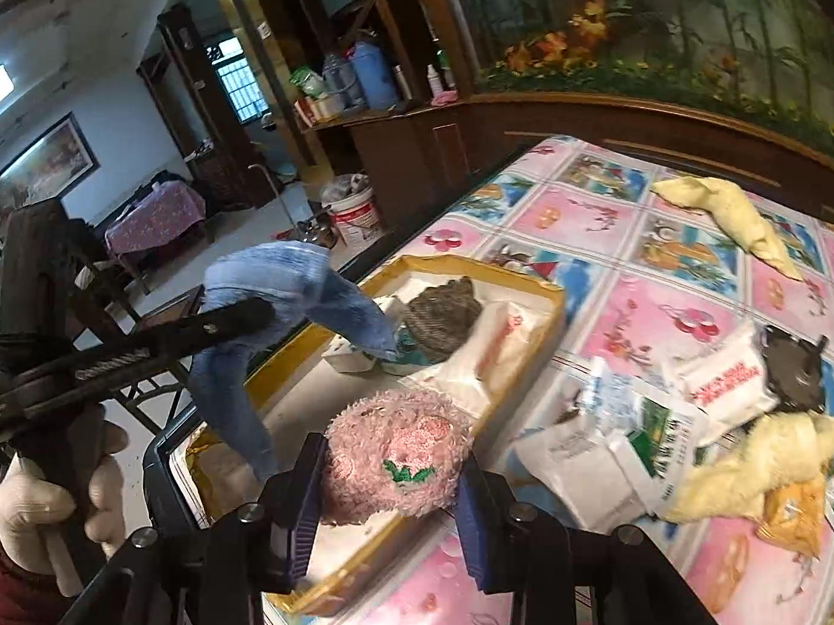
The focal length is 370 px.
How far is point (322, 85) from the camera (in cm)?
153.9
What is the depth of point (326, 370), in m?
0.341
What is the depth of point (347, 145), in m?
1.889
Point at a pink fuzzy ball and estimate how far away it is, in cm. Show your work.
Pixel: (398, 445)
Endpoints: (328, 457), (465, 457)
Apparent size = 465 − 328 = 137 px
Real size ≈ 4.3 cm
Depth = focal length × real size / apparent size = 370 × 4.3 / 137 = 11.6 cm
